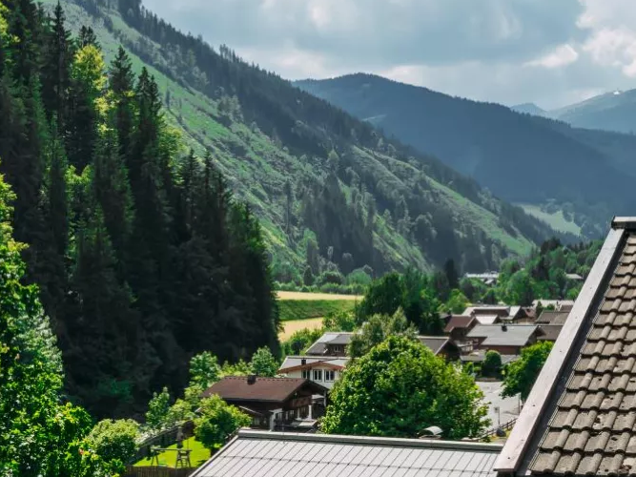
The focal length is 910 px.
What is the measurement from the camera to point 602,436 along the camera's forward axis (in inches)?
285

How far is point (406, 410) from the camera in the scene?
189 ft

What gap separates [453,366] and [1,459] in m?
54.4

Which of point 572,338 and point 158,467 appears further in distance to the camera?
point 158,467

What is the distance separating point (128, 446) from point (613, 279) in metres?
63.4

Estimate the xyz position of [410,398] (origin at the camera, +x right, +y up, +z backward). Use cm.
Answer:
(596, -1032, -5796)

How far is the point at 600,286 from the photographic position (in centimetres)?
983

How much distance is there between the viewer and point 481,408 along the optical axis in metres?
63.9

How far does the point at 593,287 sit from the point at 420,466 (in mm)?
31015

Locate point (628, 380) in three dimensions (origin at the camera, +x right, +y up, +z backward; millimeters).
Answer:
(2749, -1257, -7953)

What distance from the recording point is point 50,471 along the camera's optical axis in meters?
14.9

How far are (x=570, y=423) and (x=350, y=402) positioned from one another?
51619mm

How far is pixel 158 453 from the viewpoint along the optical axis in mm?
76486

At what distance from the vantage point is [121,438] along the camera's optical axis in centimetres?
6896

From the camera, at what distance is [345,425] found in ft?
190

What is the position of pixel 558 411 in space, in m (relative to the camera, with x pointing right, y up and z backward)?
(2.07, -1.49, -7.72)

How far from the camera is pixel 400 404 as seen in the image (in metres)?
57.8

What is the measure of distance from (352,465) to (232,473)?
17.6 ft

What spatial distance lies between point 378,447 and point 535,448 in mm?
35257
